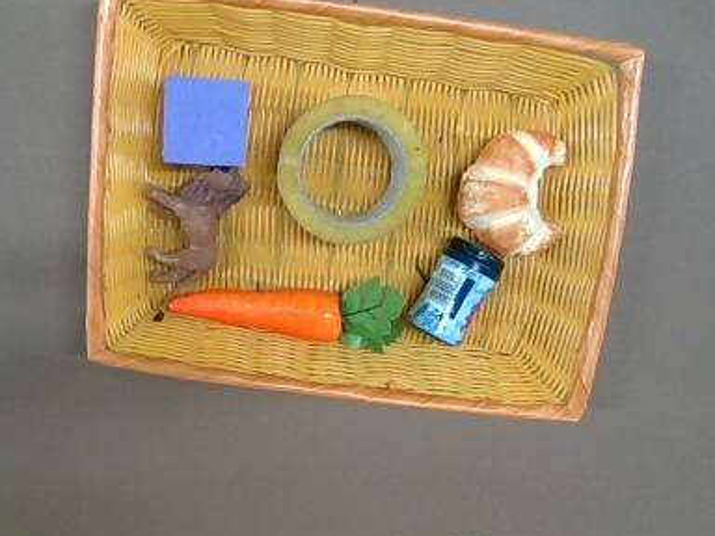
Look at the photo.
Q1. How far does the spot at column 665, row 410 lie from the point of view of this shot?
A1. 64.9 centimetres.

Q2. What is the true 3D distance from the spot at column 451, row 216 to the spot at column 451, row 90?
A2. 10.0 centimetres.

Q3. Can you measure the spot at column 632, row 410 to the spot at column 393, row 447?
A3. 21.0 centimetres.

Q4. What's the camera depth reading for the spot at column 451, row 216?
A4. 60.2 centimetres.

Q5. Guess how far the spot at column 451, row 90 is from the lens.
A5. 58.5 centimetres.

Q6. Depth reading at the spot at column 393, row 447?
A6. 62.6 centimetres.

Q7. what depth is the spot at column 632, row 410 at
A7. 64.5 centimetres.

